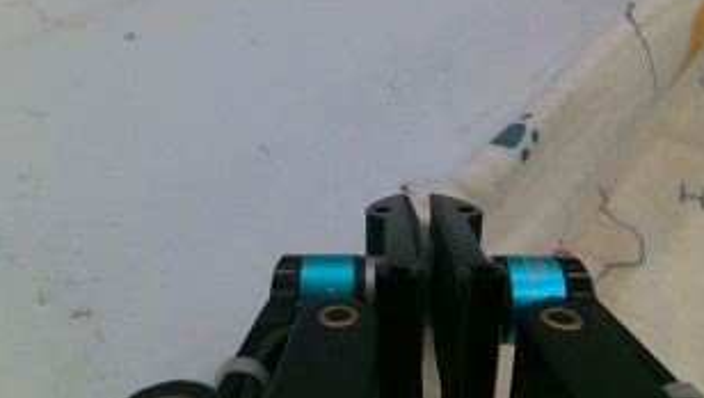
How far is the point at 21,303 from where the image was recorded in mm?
156

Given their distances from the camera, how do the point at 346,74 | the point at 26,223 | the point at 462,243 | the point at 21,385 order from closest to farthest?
the point at 462,243
the point at 21,385
the point at 26,223
the point at 346,74

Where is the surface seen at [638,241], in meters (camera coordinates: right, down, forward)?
(0.103, 0.015, 0.172)

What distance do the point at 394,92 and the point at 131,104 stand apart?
112 millimetres

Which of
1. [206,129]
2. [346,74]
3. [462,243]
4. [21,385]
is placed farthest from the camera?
[346,74]

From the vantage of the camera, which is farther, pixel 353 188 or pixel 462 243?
pixel 353 188

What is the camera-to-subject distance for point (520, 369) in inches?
2.80

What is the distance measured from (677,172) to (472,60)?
0.333ft

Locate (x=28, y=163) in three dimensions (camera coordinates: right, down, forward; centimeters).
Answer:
(-12.2, -1.3, 19.1)

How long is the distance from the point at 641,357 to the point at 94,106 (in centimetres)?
21.5

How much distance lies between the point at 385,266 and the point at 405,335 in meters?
0.012

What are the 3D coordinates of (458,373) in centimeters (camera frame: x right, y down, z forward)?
(1.8, 2.9, 8.0)

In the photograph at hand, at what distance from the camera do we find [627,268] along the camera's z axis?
16.6cm

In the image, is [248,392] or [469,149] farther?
[469,149]

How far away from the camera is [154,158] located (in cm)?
19.3

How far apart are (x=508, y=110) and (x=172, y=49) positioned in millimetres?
156

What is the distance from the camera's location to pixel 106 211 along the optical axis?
0.178m

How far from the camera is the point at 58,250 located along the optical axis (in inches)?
6.59

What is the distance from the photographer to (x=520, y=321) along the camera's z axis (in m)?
0.072

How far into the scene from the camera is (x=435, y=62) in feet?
0.768

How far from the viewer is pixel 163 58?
23.2 centimetres

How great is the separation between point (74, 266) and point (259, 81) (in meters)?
0.107

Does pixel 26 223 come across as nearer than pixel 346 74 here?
Yes
